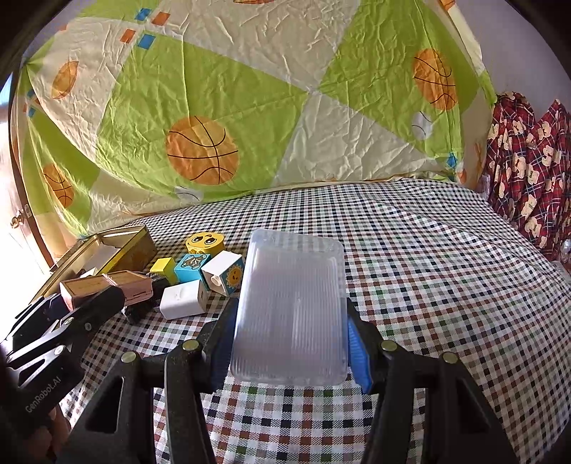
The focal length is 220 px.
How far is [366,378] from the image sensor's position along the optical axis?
0.07 m

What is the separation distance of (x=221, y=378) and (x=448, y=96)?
0.62m

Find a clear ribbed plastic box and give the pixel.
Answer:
(291, 306)

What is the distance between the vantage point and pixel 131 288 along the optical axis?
12.7cm

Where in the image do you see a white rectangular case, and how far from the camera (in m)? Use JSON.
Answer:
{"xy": [183, 299], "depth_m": 0.200}

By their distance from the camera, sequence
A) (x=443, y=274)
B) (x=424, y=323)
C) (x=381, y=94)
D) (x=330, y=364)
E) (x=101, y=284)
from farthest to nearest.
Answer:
(x=381, y=94) > (x=443, y=274) > (x=424, y=323) > (x=101, y=284) > (x=330, y=364)

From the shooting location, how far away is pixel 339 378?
85 millimetres

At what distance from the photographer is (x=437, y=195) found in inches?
13.88

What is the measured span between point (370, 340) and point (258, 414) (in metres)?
0.10

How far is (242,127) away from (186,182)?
17.1 cm

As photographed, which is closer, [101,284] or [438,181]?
[101,284]

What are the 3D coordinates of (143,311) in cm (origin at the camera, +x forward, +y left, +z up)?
(20.4, 16.6, -7.6)

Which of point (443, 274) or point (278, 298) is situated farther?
point (443, 274)

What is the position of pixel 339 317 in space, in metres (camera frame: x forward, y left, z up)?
(0.097, -0.024, -0.034)

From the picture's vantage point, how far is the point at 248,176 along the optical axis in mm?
431

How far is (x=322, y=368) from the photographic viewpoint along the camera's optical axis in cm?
8.6

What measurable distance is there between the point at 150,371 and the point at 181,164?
1.440 feet

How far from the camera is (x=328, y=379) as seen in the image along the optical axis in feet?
0.28

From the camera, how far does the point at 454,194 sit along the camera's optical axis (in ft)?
1.14
